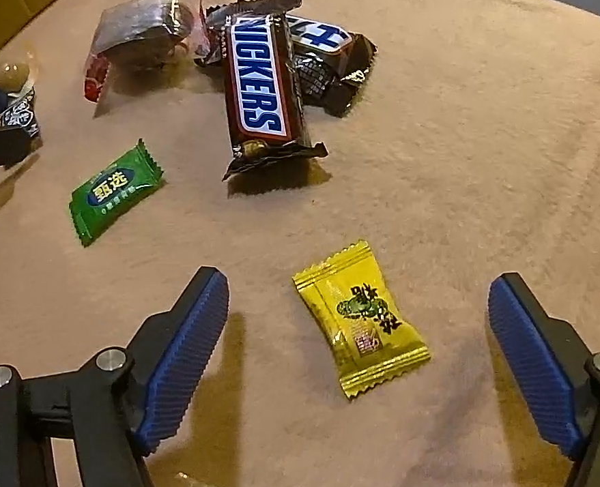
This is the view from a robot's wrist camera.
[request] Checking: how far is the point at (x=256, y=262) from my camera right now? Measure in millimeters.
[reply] 146 millimeters
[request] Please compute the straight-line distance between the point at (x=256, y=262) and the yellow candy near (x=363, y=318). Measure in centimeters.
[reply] 4.3 centimeters
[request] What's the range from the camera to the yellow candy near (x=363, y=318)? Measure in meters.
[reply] 0.124 meters
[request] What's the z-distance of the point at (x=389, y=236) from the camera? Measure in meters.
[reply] 0.142 meters
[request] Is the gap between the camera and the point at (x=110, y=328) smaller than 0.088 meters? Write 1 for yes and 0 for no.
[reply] 0
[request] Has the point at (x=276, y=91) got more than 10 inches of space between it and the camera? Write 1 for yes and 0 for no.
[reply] 0
